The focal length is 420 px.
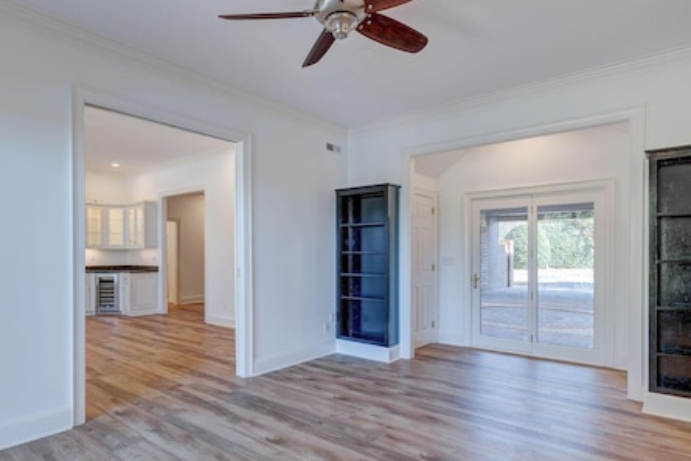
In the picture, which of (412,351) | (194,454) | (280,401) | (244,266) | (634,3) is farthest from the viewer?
(412,351)

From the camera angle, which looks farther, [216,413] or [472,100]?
[472,100]

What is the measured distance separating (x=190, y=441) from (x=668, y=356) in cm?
355

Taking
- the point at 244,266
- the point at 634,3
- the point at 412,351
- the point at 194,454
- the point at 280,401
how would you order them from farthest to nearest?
1. the point at 412,351
2. the point at 244,266
3. the point at 280,401
4. the point at 634,3
5. the point at 194,454

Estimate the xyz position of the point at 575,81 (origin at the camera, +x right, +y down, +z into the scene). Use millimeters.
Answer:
(2026, -1305, 3985)

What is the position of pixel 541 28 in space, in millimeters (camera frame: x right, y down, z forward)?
(1362, -1404, 3164)

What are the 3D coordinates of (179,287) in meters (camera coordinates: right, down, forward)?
(-3.97, 1.39, 9.63)

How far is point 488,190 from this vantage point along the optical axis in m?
5.63

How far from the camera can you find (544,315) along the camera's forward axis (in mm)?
5209

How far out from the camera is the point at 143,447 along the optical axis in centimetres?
252

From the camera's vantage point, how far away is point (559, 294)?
514 cm

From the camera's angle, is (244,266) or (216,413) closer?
(216,413)

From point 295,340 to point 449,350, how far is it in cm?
209

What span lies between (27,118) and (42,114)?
105mm

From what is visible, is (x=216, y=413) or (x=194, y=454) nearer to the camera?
(x=194, y=454)

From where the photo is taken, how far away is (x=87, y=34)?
3.01 meters

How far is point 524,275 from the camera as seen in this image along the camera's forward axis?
17.7 ft

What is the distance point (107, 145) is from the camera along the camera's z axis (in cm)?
642

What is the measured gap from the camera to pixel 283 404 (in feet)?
11.0

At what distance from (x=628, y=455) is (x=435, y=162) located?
385 cm

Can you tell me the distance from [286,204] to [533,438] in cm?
317

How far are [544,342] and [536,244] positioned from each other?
119 centimetres

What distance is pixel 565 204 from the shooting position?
518 cm
